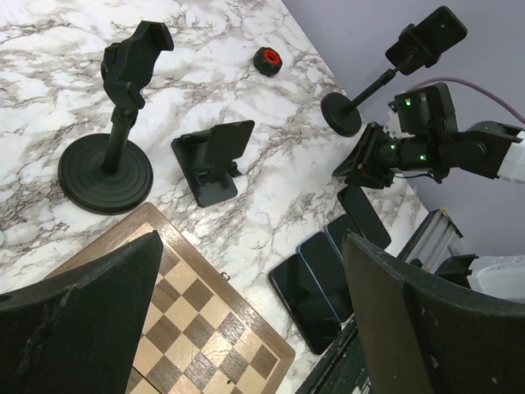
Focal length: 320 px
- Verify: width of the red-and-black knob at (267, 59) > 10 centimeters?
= no
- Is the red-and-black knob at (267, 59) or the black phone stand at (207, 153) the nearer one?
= black phone stand
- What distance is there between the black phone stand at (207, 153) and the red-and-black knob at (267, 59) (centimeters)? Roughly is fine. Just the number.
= 32
